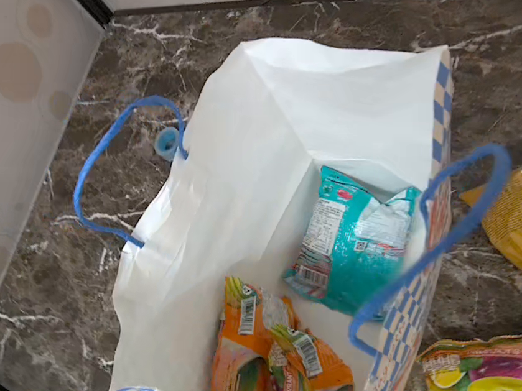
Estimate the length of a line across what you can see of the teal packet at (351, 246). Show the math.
Physical span ≈ 13.2 cm
Edge pixels: (330, 307), (370, 193)
Span in pixels = √((370 - 330)² + (307 - 193)²) = 121 px
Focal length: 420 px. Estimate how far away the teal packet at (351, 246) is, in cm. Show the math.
Depth = focal length × physical span / span in pixels = 420 × 13.2 / 121 = 45.8 cm
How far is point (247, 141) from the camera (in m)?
0.392
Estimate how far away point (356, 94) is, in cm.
32.8
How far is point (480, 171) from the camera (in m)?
0.476
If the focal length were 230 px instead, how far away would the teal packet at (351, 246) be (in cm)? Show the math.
Depth = focal length × physical span / span in pixels = 230 × 13.2 / 121 = 25.1 cm
